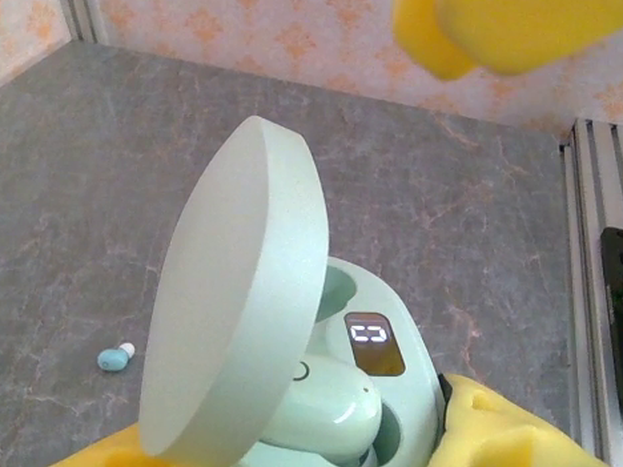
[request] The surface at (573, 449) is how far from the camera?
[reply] 6.8 cm.
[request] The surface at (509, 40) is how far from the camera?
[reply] 6.8 cm.
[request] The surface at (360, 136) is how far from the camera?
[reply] 62.7 cm.
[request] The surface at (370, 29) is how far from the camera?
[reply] 68.1 cm.
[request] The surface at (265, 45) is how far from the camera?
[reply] 74.2 cm.
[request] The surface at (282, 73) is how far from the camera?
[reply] 76.4 cm.
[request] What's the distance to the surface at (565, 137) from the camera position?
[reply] 69.3 cm.
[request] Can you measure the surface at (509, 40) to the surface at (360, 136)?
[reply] 56.7 cm.
